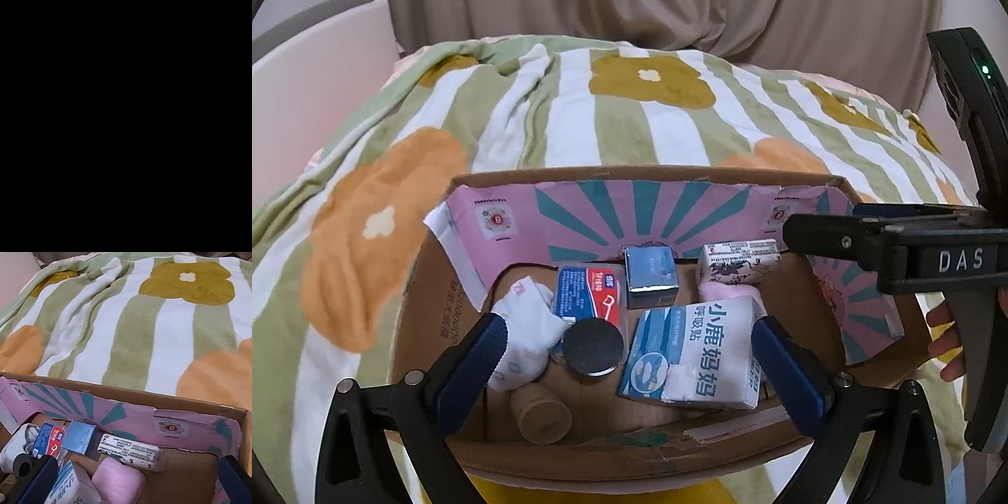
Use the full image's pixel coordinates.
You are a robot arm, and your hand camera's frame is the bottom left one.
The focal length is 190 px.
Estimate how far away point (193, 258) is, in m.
0.458
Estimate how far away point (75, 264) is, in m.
0.488
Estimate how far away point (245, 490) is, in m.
0.071
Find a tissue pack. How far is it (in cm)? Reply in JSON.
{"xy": [132, 451], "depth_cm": 17.5}
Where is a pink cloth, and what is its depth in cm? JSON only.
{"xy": [119, 493], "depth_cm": 17.3}
